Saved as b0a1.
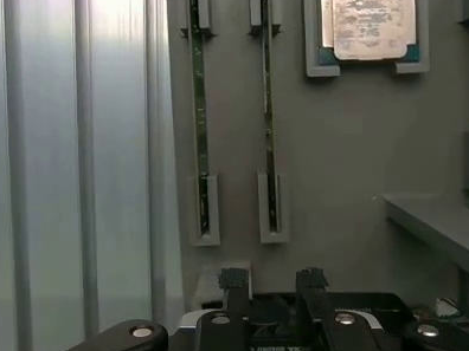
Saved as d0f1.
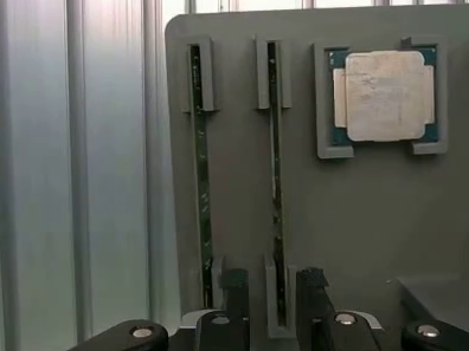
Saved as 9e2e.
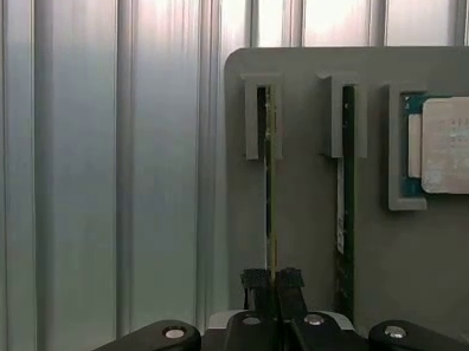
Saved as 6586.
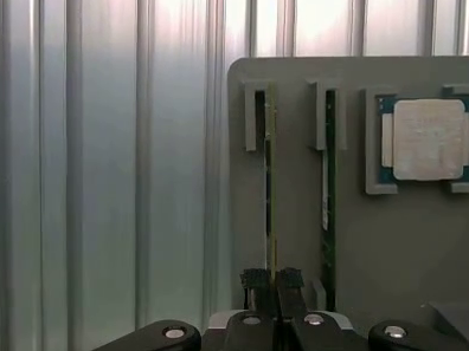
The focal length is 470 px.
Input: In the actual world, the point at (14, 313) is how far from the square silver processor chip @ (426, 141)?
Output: 254 millimetres.
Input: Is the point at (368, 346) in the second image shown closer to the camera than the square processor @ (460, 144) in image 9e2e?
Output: Yep.
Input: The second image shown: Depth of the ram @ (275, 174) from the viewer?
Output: 227 millimetres.
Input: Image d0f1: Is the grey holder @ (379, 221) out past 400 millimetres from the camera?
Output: Nope.
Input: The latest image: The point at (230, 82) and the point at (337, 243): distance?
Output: 108 millimetres.
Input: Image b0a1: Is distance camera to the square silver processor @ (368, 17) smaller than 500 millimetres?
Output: Yep.
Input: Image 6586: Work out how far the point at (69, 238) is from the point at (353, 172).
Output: 167 millimetres.
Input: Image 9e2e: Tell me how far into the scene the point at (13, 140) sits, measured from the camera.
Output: 226 millimetres.
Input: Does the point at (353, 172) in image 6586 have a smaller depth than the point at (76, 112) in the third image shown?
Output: Nope.
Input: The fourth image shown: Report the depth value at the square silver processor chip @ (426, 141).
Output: 243 millimetres.
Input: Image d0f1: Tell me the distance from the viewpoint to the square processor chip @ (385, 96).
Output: 220 millimetres.
